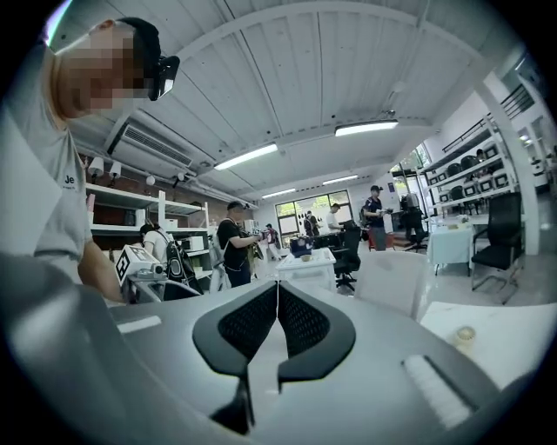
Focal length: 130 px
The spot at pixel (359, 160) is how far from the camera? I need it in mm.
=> 3630 millimeters
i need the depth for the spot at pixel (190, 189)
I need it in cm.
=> 297.4 centimeters
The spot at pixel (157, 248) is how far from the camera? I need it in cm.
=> 100.7 centimeters
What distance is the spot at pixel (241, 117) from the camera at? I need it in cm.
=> 172.0 centimeters
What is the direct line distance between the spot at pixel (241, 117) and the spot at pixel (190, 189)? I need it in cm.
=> 227.1 centimeters
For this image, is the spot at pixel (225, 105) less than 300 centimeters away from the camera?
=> yes
